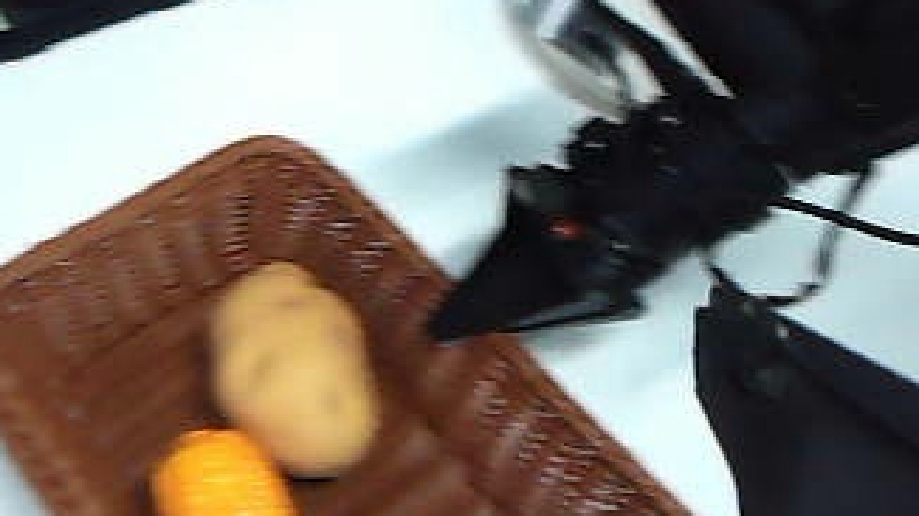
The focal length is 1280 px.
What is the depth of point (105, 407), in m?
0.577
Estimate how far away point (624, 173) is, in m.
0.517
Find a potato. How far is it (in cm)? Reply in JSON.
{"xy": [288, 345], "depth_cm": 53.0}
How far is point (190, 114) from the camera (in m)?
0.718
